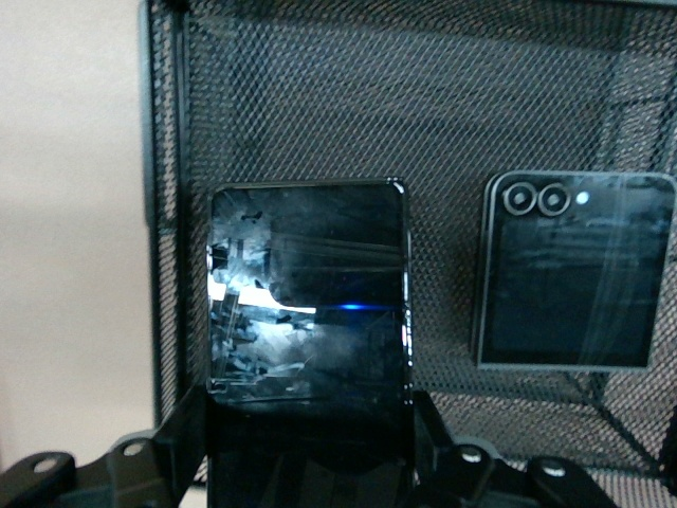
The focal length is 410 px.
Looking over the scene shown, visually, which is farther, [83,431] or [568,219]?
[83,431]

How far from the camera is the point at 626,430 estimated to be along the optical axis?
0.223m

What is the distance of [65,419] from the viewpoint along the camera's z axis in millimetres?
343

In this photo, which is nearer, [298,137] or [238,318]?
[238,318]

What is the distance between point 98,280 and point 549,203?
0.315 m

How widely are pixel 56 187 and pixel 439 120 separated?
283 mm

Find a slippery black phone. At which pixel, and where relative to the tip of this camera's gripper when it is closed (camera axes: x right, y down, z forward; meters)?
(309,291), offset (-0.001, -0.047, -0.018)

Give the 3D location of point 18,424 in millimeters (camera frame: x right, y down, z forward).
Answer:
(-274, 144, 345)

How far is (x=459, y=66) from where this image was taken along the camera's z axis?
0.905 feet

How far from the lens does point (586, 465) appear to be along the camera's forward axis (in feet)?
0.668

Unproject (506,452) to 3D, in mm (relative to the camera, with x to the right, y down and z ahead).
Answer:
(87, 104, 214)

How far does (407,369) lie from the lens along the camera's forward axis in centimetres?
14.1

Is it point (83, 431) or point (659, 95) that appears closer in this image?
point (659, 95)

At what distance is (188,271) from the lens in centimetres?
18.2

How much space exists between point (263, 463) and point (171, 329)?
6.8cm

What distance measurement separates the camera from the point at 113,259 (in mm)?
313

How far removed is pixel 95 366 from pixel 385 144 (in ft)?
0.953

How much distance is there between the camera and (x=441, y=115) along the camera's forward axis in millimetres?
280
